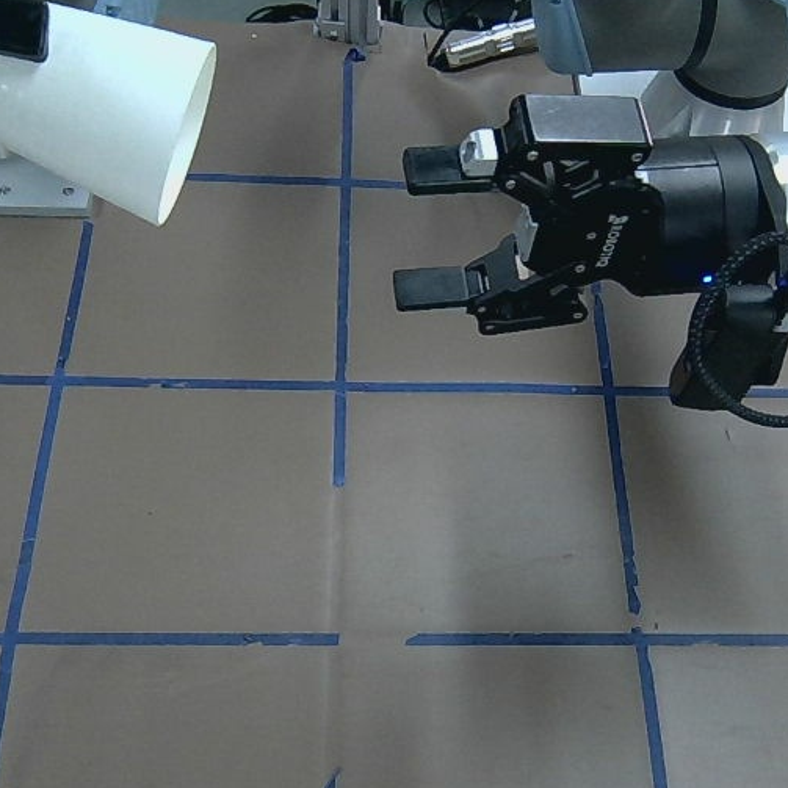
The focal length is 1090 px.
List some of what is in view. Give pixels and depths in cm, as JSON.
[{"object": "aluminium frame post", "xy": [350, 11], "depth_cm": 116.1}, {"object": "silver metal cylinder", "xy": [505, 39], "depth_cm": 118.0}]
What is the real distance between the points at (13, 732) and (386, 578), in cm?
30.1
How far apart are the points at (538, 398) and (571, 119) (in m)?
0.518
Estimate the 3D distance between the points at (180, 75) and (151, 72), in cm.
1.2
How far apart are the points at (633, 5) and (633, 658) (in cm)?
54.4
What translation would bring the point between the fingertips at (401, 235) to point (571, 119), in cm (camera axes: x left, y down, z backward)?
-7.4, -3.7, 5.6
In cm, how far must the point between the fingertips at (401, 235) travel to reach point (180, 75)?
13.3
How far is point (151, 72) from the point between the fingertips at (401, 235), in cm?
14.2
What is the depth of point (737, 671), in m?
0.856
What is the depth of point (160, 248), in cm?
103.9
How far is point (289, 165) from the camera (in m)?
1.099
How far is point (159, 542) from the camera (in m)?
0.893
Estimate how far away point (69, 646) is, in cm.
84.0
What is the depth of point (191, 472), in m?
0.921
